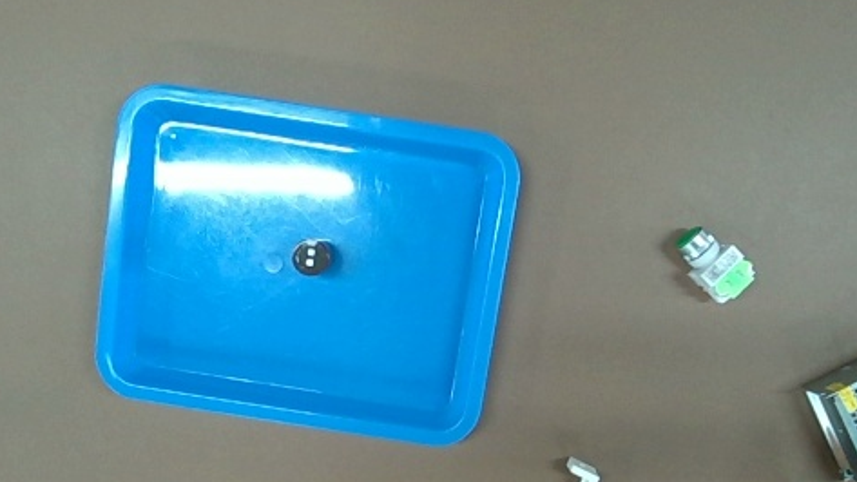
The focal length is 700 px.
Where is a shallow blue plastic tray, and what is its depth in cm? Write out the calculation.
Pixel: (374, 347)
Endpoints: (108, 236), (498, 294)
Apparent size = √((498 - 108)² + (294 - 236)²) = 394 px
Actual size ≈ 33.0 cm
Distance from the camera = focal length × actual size / apparent size = 700 × 33.0 / 394 = 58.6 cm
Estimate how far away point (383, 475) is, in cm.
63.5
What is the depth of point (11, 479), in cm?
64.1
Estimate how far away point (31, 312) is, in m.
0.621
